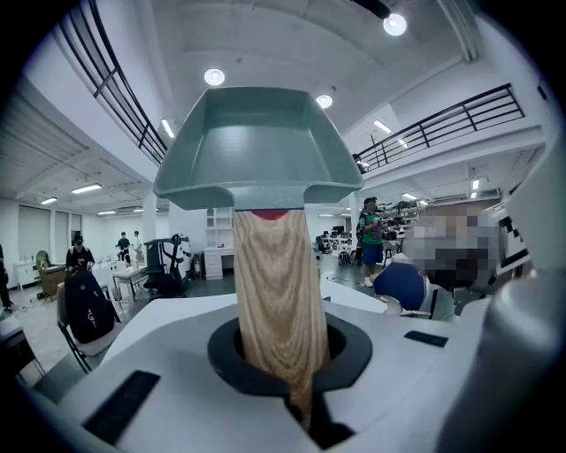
(1) Of pixel 343,290 and pixel 356,208, which lies nearer to the camera?
Solution: Pixel 343,290.
(2) Depth of pixel 177,226 from the viewer (m)?
Solution: 3.01 meters.
(3) Estimate how far from the lens pixel 194,253 is. [m]
Solution: 3.10 meters.
(4) Could you check if pixel 400,206 is closer to the camera than 2 meters? True or false?
Solution: False.
(5) In this photo, does pixel 193,271 lie less than 1.9 meters from the point the shot was taken from? True or false?
Solution: False.
(6) Give the depth of pixel 394,236 relative to the camera. [m]
Solution: 3.06 meters.
(7) How far are pixel 400,206 and pixel 343,290 from each other (m)?
Solution: 3.56 meters.
